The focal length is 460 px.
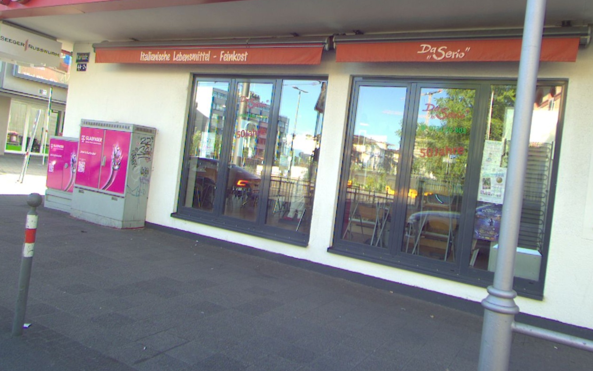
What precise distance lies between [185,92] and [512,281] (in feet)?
18.8

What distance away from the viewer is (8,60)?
9.17m

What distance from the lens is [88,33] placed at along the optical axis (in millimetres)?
8493

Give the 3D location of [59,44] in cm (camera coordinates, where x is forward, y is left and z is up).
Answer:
(947, 482, 275)

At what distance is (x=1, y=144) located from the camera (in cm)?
2487

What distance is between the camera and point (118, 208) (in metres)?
7.92

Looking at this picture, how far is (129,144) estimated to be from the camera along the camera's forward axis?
784cm

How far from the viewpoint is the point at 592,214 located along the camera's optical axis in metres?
4.90

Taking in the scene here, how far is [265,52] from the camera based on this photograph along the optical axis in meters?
6.66

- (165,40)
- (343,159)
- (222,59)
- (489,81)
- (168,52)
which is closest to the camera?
(489,81)

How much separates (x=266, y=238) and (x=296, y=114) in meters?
9.82

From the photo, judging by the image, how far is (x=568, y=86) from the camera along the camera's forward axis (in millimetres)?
5004

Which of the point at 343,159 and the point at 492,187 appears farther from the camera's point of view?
the point at 343,159

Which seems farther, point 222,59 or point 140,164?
point 140,164

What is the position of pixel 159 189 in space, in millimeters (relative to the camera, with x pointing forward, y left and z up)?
(8180, 2398, -70)

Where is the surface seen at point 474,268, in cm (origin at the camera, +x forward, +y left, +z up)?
(605, -234, -104)

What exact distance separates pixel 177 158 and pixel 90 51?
3253mm

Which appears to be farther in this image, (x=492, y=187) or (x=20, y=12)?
(x=20, y=12)

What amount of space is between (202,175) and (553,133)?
21.0ft

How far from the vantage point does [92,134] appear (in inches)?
327

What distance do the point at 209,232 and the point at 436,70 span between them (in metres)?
4.23

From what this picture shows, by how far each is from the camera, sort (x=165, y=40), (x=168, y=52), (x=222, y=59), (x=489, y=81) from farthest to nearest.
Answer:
(x=165, y=40) → (x=168, y=52) → (x=222, y=59) → (x=489, y=81)

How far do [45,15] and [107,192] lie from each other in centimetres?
297
